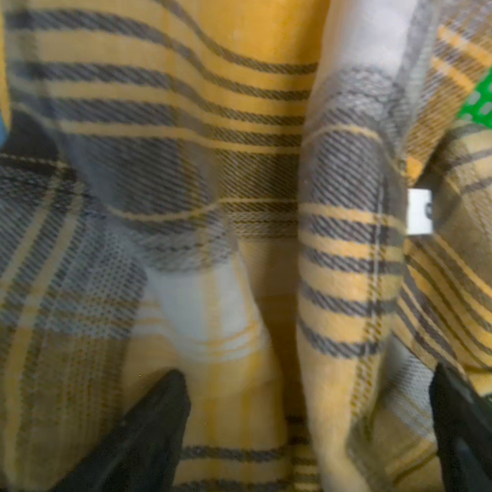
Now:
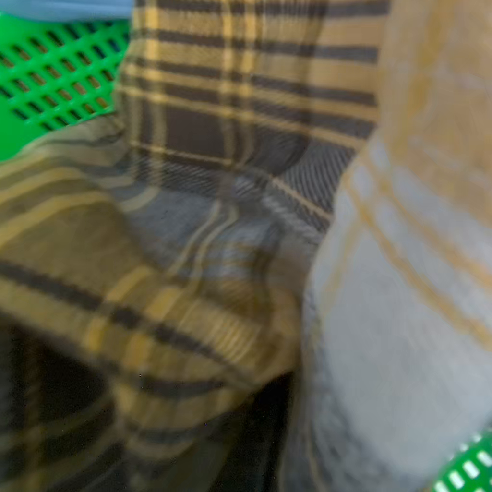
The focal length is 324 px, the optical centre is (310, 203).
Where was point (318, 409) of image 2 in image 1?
moved
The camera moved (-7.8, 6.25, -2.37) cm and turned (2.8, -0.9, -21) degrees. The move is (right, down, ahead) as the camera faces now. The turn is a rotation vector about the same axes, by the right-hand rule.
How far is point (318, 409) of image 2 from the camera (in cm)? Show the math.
Match in image 1: it moved, so can't triangulate
Depth ≈ 7.3 cm
